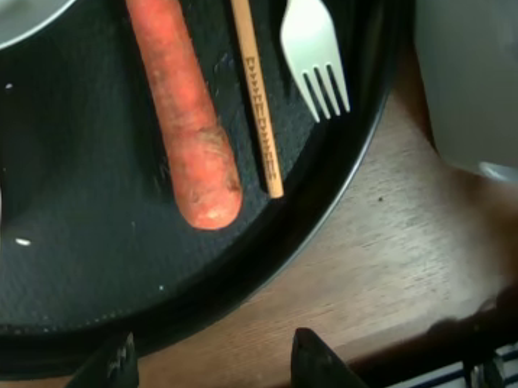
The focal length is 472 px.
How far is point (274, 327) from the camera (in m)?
0.286
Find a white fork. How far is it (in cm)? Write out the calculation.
Pixel: (311, 26)
Endpoints: (281, 26), (331, 15)
Size in the image = √((331 - 281)² + (26 - 15)²) = 51 px
True size ≈ 2.3 cm
Depth = focal length × true size / size in the image = 472 × 2.3 / 51 = 21.3 cm
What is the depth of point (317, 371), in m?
0.074
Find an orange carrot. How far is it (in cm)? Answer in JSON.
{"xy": [181, 99], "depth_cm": 20.3}
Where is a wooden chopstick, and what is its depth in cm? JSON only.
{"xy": [248, 56], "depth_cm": 21.8}
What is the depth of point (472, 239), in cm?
28.2
